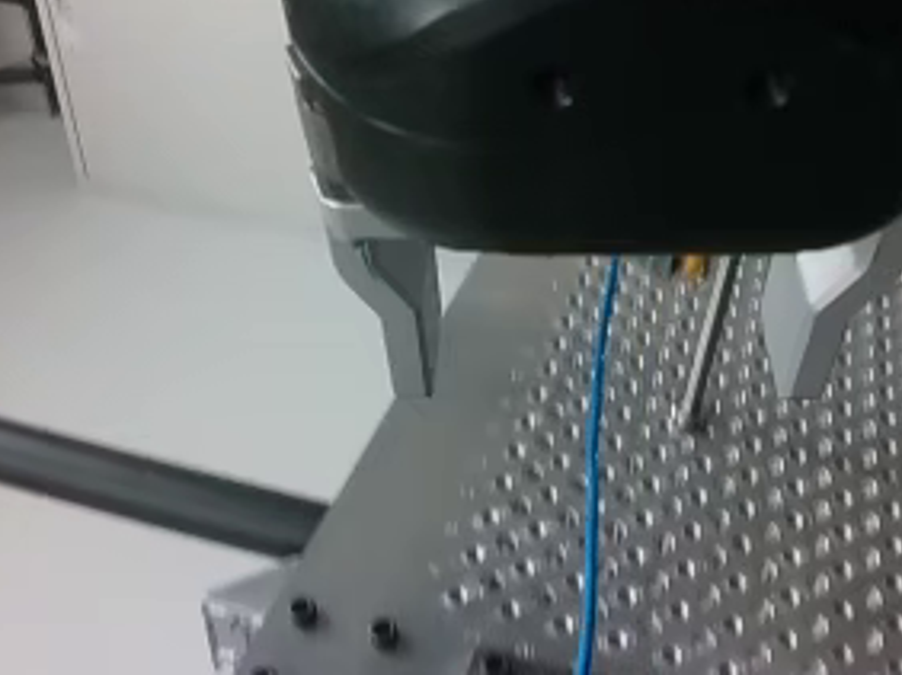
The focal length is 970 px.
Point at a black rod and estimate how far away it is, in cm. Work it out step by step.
Pixel: (222, 510)
Opposite edges: (69, 499), (84, 444)
Size in the image = sqrt((84 - 69)**2 + (499 - 444)**2) = 57 px
Physical size ~ 2.5 cm
Depth = focal length * physical size / size in the image = 970 * 2.5 / 57 = 42.5 cm
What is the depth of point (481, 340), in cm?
48.5
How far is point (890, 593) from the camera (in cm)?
38.0
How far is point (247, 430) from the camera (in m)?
1.383
